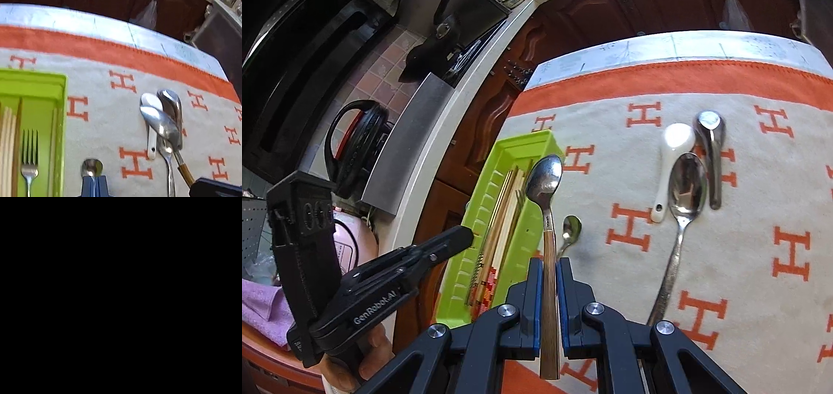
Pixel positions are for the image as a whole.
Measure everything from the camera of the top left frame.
The depth of the small metal spoon at pixel (x=91, y=167) is 232 millimetres.
The camera sees the orange-and-cream towel at pixel (x=107, y=120) at a depth of 285 millimetres.
In the real scene, the small metal spoon at pixel (x=91, y=167) and the fork at pixel (x=29, y=158) are separated by 78 millimetres, point to point.
Of the pair the fork at pixel (x=29, y=158) and the surface at (x=210, y=123), the one farther out is the surface at (x=210, y=123).
The 3D distance between the surface at (x=169, y=153) and the orange-and-cream towel at pixel (x=107, y=120) comes to 105 millimetres.
Of the surface at (x=169, y=153) and the surface at (x=130, y=70), the more distant from the viewpoint is the surface at (x=130, y=70).
